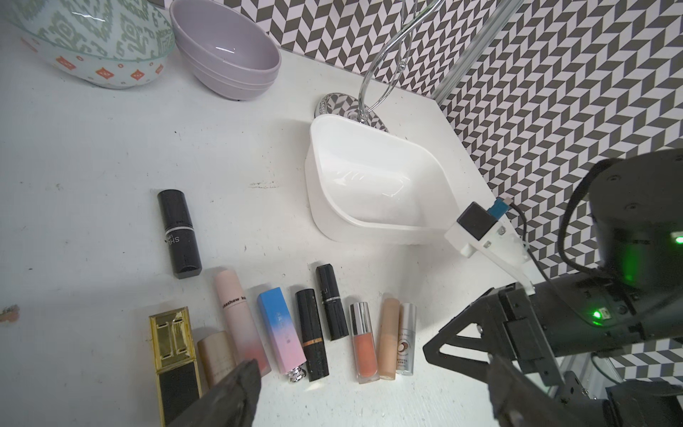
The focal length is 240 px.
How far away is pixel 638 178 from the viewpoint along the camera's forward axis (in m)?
0.138

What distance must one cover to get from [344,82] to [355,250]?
392mm

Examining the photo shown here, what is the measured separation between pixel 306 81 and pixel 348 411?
0.498 meters

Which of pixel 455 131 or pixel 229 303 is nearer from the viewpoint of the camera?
pixel 229 303

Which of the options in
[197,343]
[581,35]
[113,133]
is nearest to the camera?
[197,343]

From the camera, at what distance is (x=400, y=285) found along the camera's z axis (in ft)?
1.130

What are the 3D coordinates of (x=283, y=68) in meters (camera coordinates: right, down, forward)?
(-0.146, -0.279, 0.440)

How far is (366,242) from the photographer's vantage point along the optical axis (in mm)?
336

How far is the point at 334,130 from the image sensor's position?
0.351m

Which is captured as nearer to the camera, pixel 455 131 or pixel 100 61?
pixel 100 61

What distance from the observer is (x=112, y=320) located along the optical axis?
0.180m

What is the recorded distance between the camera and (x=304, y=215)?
0.313 m

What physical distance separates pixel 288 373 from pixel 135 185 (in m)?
0.220

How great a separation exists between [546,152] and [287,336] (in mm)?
742

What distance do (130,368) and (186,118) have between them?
0.252 meters

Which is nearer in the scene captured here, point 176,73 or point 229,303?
point 229,303

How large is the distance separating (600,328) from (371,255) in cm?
23.5

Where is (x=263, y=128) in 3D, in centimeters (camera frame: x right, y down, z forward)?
(-14.4, -13.7, 34.5)

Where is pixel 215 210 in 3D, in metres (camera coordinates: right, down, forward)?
(-0.159, -0.019, 0.256)

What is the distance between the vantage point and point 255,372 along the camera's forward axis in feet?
0.292

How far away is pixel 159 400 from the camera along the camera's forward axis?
0.173 meters

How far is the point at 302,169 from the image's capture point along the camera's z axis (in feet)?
1.142

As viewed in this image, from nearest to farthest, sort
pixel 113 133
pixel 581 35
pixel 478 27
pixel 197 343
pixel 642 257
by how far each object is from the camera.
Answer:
1. pixel 642 257
2. pixel 197 343
3. pixel 113 133
4. pixel 581 35
5. pixel 478 27
